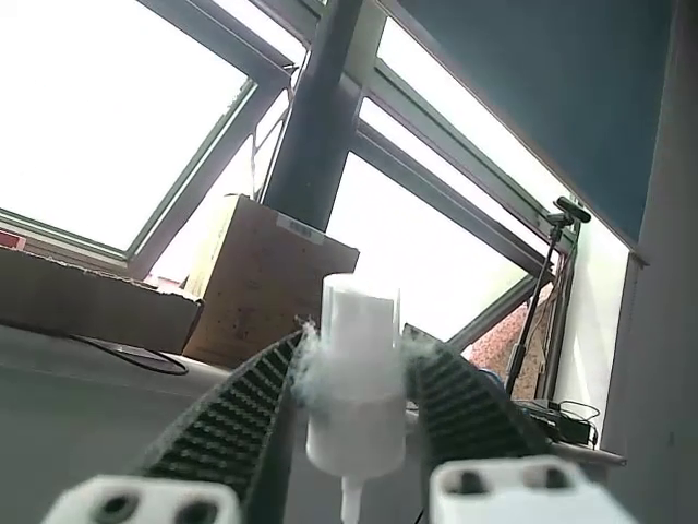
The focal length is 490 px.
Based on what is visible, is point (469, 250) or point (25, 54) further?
point (469, 250)

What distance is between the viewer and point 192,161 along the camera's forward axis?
922mm

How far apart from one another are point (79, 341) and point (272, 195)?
40.5 centimetres

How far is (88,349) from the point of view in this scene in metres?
0.418

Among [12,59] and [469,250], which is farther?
[469,250]

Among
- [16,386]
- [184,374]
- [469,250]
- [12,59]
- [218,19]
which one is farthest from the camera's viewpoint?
[469,250]

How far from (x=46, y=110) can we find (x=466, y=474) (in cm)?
89.2

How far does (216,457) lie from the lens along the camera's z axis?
85 mm

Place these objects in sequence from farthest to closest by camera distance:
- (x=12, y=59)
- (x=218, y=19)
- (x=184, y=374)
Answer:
(x=218, y=19) > (x=12, y=59) > (x=184, y=374)

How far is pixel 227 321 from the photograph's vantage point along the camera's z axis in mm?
561

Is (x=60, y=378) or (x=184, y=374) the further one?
(x=184, y=374)

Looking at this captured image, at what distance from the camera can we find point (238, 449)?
0.286ft

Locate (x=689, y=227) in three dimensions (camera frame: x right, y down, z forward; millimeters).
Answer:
(1122, -108, 1624)

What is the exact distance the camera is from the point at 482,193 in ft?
4.368

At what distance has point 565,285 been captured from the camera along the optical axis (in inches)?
57.07

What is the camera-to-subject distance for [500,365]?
1.421m

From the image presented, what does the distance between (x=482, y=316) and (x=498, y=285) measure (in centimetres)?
11.0

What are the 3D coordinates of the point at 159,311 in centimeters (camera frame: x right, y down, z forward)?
(-17.0, 4.6, 44.2)

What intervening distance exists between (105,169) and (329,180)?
15.23 inches

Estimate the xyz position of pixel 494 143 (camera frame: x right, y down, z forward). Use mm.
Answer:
(388, -312, 1317)

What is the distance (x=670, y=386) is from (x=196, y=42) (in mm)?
1555

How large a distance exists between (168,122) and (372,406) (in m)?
0.884

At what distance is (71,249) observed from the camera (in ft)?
2.737
